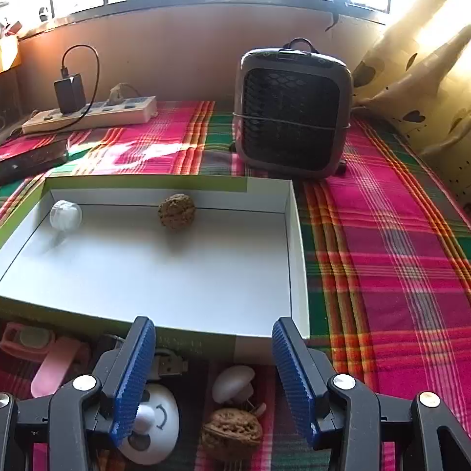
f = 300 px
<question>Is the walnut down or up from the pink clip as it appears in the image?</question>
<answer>up</answer>
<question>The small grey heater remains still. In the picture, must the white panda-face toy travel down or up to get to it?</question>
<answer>up</answer>
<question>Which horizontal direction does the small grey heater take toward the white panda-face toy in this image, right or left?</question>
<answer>left</answer>
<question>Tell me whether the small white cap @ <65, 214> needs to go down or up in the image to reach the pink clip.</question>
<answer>down</answer>
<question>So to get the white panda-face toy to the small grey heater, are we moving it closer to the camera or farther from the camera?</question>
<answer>farther</answer>
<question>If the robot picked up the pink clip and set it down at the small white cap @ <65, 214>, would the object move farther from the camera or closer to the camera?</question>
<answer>farther</answer>
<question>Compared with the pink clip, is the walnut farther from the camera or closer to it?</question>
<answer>farther</answer>
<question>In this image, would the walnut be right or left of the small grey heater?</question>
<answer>left</answer>
